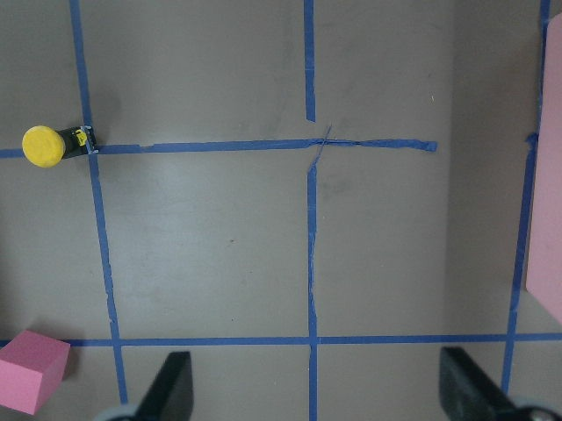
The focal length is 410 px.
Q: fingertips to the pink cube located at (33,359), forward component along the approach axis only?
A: About 285 mm along the axis.
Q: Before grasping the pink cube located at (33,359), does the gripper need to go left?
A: Yep.
